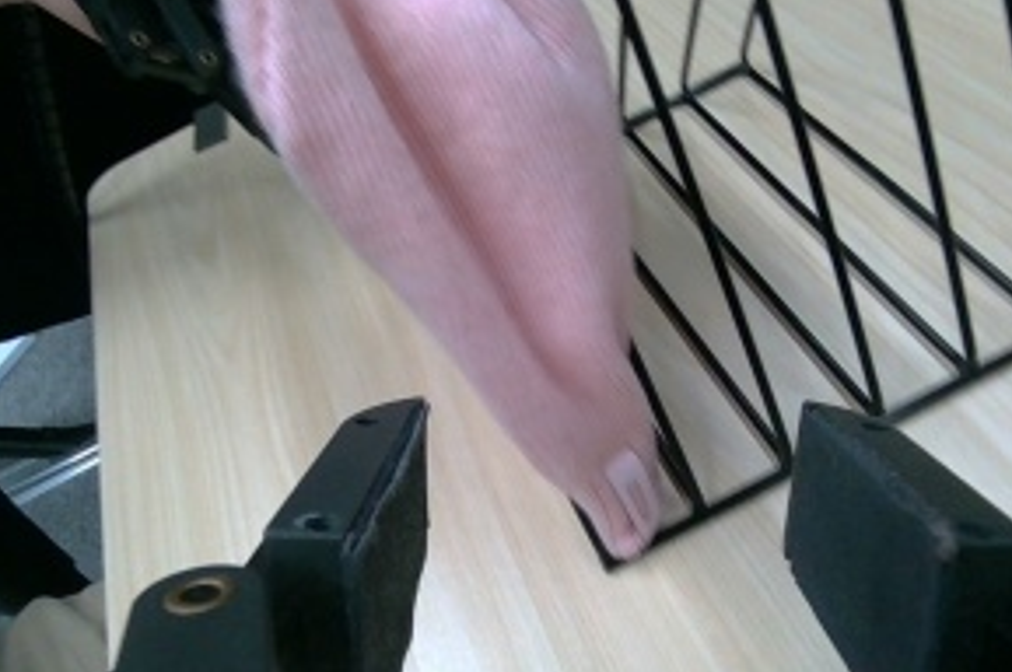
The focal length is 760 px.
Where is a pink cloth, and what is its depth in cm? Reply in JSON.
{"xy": [425, 82], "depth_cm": 14.8}
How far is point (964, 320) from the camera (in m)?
0.227
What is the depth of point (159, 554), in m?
0.287
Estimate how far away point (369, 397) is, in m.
0.301
